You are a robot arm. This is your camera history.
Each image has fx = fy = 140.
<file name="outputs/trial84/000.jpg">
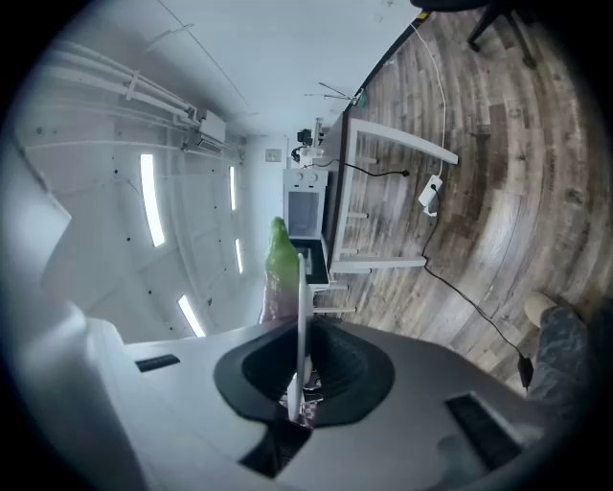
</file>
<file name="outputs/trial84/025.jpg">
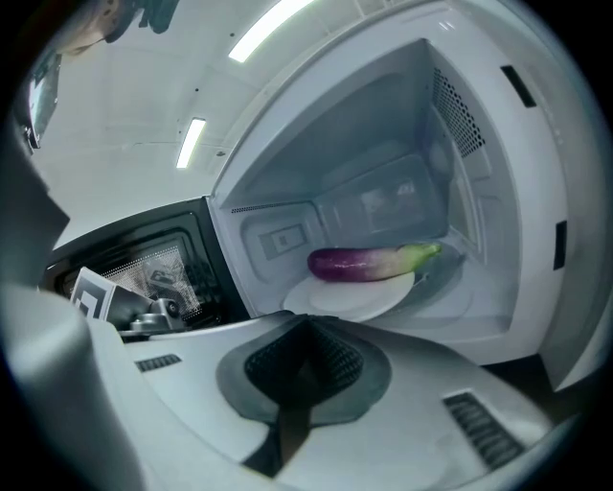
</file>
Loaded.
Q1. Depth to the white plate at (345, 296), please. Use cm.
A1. 15 centimetres

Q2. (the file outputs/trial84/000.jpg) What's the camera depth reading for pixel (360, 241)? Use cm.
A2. 207 centimetres

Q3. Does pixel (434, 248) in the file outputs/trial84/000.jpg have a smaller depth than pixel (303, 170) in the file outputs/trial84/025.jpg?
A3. nope

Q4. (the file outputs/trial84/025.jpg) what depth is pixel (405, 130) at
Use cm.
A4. 13 centimetres

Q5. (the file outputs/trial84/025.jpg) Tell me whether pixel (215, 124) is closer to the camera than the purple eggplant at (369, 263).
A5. nope

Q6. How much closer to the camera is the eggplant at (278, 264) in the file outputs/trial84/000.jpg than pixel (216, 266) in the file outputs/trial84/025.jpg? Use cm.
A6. 9 centimetres

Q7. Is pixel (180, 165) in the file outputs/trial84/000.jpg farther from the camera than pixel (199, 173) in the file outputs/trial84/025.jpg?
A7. nope

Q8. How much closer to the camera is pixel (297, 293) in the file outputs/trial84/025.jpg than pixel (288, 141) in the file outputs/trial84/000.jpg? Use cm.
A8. 399 centimetres

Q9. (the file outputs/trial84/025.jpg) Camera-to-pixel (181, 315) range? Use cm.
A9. 16 centimetres

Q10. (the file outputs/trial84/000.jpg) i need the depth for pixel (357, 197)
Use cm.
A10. 212 centimetres

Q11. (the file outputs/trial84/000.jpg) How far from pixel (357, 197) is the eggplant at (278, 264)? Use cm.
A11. 227 centimetres

